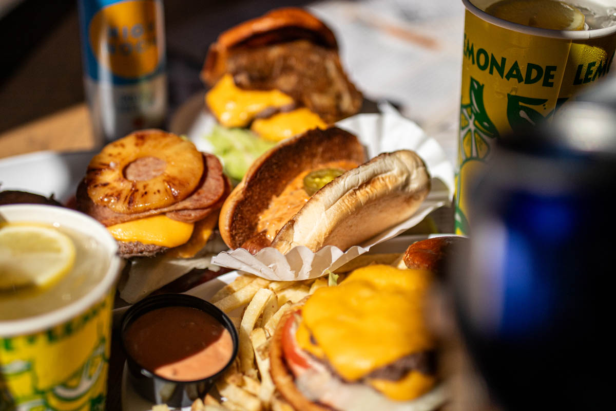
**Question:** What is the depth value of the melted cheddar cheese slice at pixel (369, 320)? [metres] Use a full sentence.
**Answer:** The z-distance from the camera to the melted cheddar cheese slice at pixel (369, 320) is 0.424 metres.

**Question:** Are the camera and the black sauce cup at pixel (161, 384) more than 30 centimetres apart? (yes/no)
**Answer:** Yes

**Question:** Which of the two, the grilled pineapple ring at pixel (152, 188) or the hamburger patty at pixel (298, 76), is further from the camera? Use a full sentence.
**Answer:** Of the grilled pineapple ring at pixel (152, 188) and the hamburger patty at pixel (298, 76), the more distant from the viewpoint is the hamburger patty.

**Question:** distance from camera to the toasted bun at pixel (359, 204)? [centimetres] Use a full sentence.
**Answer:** The camera sees the toasted bun at pixel (359, 204) at a depth of 52.1 centimetres.

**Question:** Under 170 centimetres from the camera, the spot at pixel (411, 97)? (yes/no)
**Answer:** Yes

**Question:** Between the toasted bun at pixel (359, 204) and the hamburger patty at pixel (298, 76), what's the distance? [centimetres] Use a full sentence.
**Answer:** The Euclidean distance from the toasted bun at pixel (359, 204) to the hamburger patty at pixel (298, 76) measures 26.1 centimetres.

